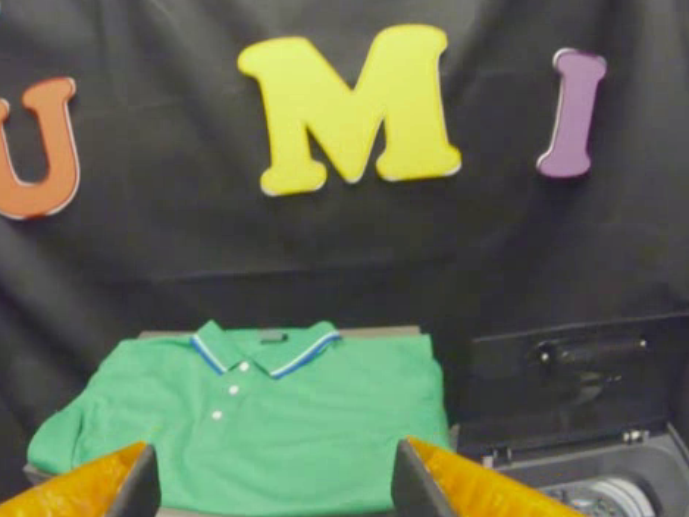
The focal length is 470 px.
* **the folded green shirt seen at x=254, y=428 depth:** 0.40 m.
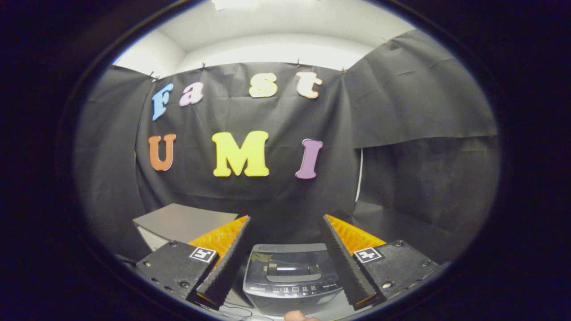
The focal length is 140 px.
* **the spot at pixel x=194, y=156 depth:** 0.82 m.
